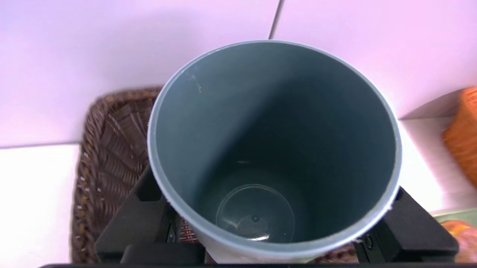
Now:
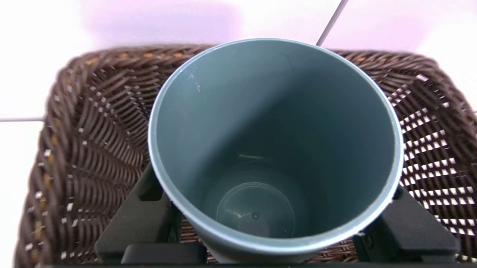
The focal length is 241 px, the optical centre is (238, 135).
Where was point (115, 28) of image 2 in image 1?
[124, 77]
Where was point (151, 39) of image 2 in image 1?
[147, 82]
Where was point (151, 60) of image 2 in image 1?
[147, 95]
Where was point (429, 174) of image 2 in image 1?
hidden
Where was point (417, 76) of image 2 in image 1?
hidden
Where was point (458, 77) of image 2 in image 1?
hidden
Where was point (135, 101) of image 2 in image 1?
[136, 123]
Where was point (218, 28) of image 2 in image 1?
hidden
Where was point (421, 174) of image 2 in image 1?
hidden
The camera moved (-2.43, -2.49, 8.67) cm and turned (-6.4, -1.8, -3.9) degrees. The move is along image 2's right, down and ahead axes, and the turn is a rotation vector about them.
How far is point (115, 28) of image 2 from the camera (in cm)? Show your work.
Same point in image 1: (124, 77)
Lens distortion: small
Without the rotation = (124, 77) rotated by (6.4, 1.8, 3.9) degrees = (134, 41)
Parallax in x = 134 - 115 = 19 px
Pixels from centre = 134 - 238 = -104 px
Depth = (focal length × move right - pixels from centre × move ahead) / parallax = (241 × (-2.43) - (-104) × 8.67) / 19 = (-585.63 - (-901.68)) / 19 = 316.05 / 19 = 16.6 cm
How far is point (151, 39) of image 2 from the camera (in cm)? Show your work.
Same point in image 1: (147, 82)
Lens distortion: small
Without the rotation = (147, 82) rotated by (6.4, 1.8, 3.9) degrees = (158, 48)
Parallax in y = 48 - 39 = 9 px, too small to triangulate
Depth ≈ 16.9 cm
